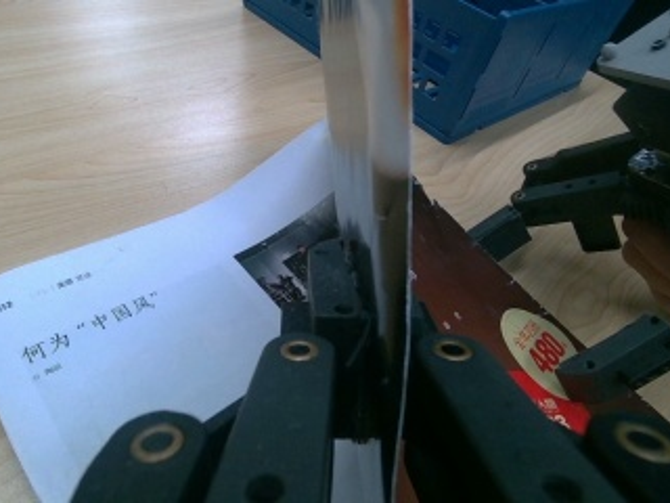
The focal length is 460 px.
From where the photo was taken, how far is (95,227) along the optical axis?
0.216 metres

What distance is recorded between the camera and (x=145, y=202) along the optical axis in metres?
0.236

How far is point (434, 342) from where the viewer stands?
0.076 meters

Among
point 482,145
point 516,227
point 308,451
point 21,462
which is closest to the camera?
point 308,451

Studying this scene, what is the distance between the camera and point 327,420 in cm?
5.7

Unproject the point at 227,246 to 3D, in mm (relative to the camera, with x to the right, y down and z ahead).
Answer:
(-56, -3, 230)

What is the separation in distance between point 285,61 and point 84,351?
0.298m

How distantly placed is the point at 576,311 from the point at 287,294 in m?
0.165

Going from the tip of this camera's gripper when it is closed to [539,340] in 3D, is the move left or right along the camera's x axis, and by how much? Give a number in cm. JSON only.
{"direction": "right", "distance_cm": 9.5}

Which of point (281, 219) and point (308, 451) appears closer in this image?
point (308, 451)

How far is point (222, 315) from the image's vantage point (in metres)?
0.202

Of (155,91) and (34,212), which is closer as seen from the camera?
(34,212)

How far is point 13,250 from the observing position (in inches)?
7.66

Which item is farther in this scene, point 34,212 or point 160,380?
point 34,212

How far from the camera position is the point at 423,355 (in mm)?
73

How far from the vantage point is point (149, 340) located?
0.184 meters

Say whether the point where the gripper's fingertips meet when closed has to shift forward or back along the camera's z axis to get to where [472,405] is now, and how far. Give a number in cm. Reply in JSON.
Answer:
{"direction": "back", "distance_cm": 5.3}

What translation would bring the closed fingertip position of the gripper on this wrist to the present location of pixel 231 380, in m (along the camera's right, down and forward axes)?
(-0.043, 0.045, 0.069)

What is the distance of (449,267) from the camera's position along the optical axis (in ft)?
0.785

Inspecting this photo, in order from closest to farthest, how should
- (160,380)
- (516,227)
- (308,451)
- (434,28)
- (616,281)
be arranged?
(308,451), (160,380), (516,227), (616,281), (434,28)

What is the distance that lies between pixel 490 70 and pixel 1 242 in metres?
0.313

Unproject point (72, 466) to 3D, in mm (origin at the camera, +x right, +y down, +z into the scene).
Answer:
(-89, 73, 147)

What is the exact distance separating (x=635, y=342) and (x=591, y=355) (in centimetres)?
1.6

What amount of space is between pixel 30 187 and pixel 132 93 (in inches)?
4.35

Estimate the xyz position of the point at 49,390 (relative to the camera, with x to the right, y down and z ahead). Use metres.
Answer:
(-0.106, 0.052, 0.160)

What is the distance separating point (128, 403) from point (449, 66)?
294mm

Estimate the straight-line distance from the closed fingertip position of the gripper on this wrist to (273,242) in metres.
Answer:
0.130
